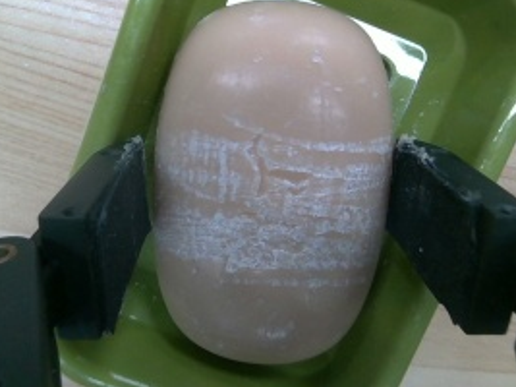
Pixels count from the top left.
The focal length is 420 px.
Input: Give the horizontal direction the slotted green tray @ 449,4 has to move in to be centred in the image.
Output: left
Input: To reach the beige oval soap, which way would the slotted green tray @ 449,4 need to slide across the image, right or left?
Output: left
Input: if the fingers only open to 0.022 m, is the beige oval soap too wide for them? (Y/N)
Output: Y
